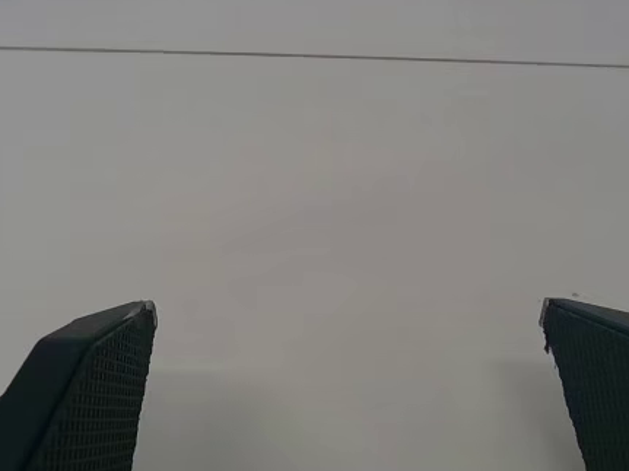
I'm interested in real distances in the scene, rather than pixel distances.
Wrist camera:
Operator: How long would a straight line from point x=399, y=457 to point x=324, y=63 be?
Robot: approximately 18.5 cm
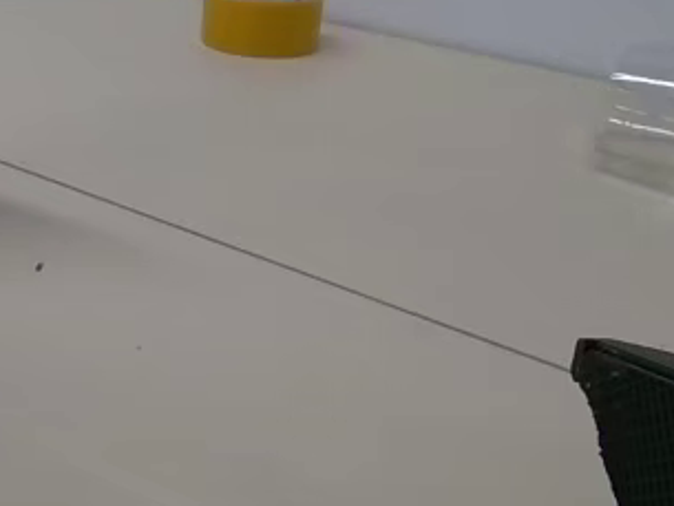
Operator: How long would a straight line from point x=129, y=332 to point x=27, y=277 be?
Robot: approximately 5.4 cm
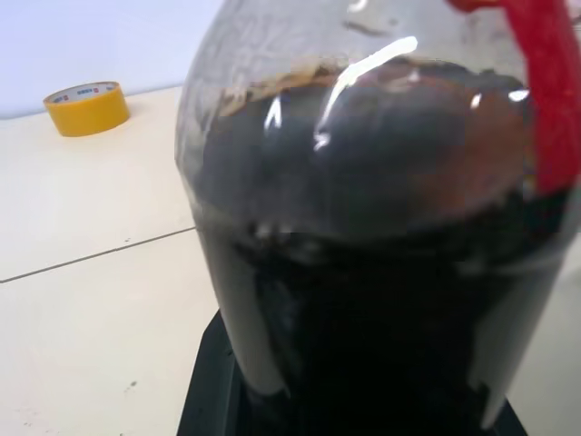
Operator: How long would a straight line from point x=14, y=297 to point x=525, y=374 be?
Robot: approximately 24.2 cm
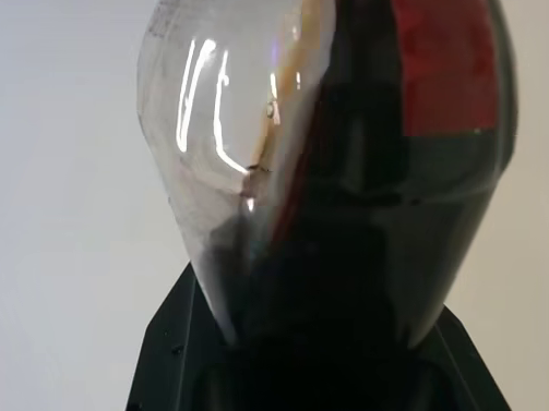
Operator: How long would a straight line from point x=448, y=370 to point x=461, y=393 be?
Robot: approximately 0.4 cm
